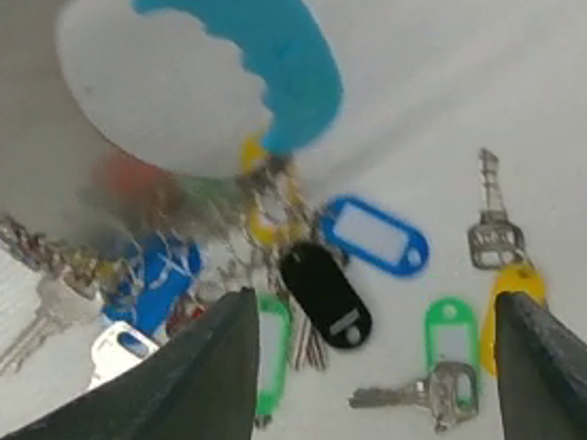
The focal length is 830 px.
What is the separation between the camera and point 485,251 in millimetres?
348

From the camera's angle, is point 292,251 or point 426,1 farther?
point 426,1

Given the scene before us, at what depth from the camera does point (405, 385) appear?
0.338 metres

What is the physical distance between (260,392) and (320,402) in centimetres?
2.4

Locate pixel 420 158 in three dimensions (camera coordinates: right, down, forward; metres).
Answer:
(0.055, -0.027, 0.354)

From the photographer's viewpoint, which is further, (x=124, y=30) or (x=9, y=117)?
(x=124, y=30)

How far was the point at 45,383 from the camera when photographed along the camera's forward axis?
336 mm

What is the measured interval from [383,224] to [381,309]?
0.036 m

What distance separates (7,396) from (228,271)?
3.82 inches

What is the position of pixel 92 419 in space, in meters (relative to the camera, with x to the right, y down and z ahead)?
(-0.021, 0.021, 0.091)

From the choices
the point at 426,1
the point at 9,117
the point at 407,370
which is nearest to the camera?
the point at 9,117

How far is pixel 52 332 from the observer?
33.9cm

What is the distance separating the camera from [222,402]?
114 mm

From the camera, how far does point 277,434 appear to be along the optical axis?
1.097ft

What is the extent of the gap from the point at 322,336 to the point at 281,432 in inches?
1.62

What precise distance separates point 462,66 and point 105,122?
0.154m

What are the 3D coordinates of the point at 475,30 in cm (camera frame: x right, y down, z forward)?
(8.1, -8.5, 36.4)

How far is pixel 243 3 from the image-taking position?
19.7 centimetres

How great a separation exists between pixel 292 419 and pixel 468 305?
0.284ft

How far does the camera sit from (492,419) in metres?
0.336

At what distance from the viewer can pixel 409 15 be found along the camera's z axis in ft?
1.195

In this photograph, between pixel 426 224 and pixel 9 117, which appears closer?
pixel 9 117

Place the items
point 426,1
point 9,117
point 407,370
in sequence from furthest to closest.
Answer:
1. point 426,1
2. point 407,370
3. point 9,117
